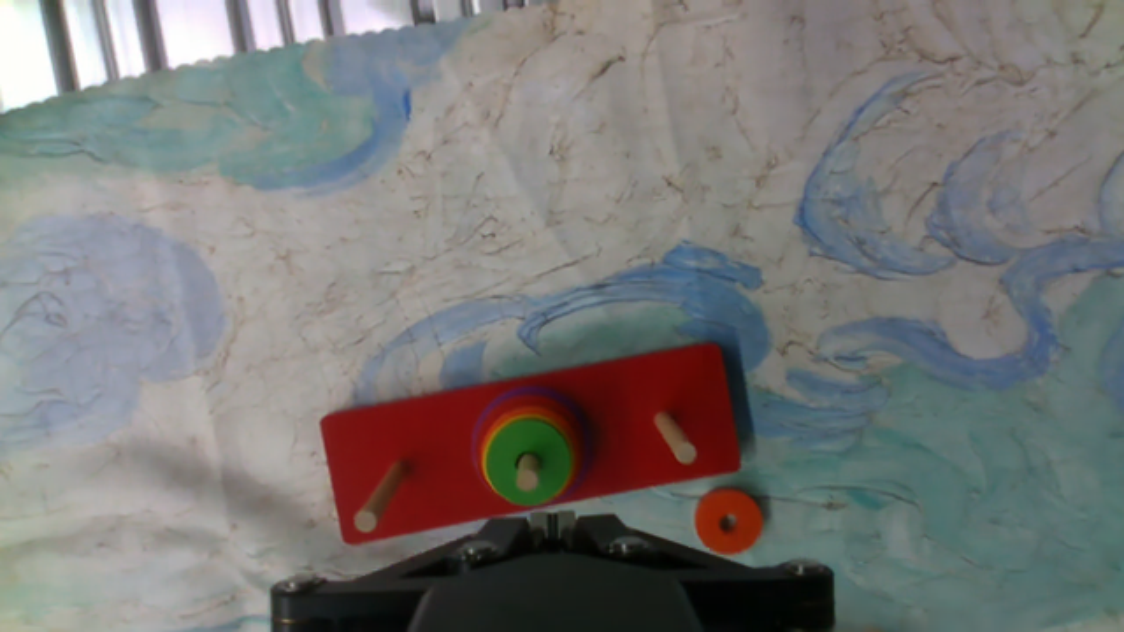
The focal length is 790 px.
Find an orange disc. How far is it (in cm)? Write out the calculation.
Position in the image: (726, 518)
Endpoints: (696, 521), (763, 521)
Size in the image = 763 - 696 = 67 px
True size ≈ 3.0 cm
Depth = focal length × true size / size in the image = 790 × 3.0 / 67 = 35.4 cm
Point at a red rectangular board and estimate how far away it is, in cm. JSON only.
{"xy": [622, 429], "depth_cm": 34.8}
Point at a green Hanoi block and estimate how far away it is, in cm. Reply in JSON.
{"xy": [527, 460], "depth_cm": 30.6}
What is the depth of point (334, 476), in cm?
34.8
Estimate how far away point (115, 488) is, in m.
0.36
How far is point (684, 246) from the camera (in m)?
0.35
